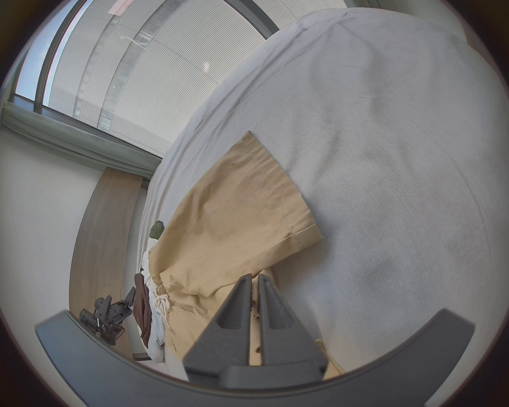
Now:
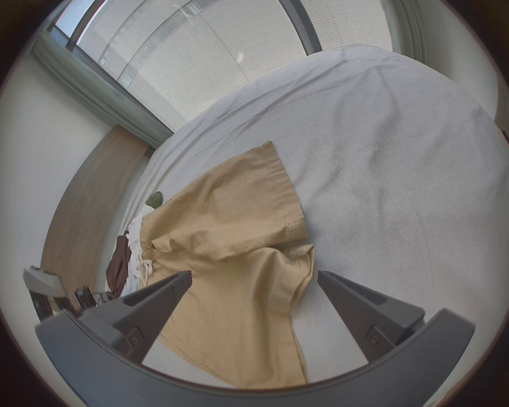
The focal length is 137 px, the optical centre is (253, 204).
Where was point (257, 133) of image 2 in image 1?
[234, 129]
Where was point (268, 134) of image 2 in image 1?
[246, 125]
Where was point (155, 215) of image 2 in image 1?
[156, 247]
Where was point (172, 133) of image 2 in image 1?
[161, 159]
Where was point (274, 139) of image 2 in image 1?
[253, 127]
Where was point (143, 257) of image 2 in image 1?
[158, 293]
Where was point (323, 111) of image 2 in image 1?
[297, 79]
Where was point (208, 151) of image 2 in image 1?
[193, 164]
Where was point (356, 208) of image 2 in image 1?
[378, 176]
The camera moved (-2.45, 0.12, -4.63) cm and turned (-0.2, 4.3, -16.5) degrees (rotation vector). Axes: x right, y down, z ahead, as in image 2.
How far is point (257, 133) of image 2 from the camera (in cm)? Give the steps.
Match in image 1: (234, 129)
Lens distortion: too large to triangulate
Estimated depth ≈ 33.4 cm
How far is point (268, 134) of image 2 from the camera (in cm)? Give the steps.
Match in image 1: (246, 125)
Lens distortion: too large to triangulate
Estimated depth ≈ 31.1 cm
